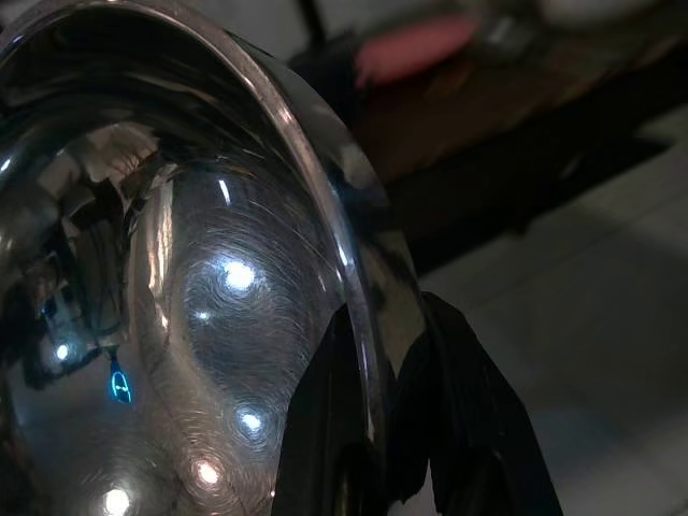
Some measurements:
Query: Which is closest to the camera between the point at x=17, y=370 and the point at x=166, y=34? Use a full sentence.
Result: Of the point at x=17, y=370 and the point at x=166, y=34, the lower depth value goes to the point at x=166, y=34.
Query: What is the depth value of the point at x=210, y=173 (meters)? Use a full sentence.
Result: The point at x=210, y=173 has a depth from the camera of 0.129 meters.
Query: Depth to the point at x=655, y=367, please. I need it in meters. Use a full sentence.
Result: The distance between the camera and the point at x=655, y=367 comes out to 0.853 meters.
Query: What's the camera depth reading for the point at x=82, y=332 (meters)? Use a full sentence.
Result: Looking through the camera, the point at x=82, y=332 is about 0.158 meters away.
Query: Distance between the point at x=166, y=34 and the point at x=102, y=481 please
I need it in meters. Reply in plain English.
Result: Straight-line distance, the point at x=166, y=34 to the point at x=102, y=481: 0.144 meters.
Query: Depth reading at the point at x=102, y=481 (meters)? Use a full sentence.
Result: The point at x=102, y=481 sits 0.148 meters from the camera.
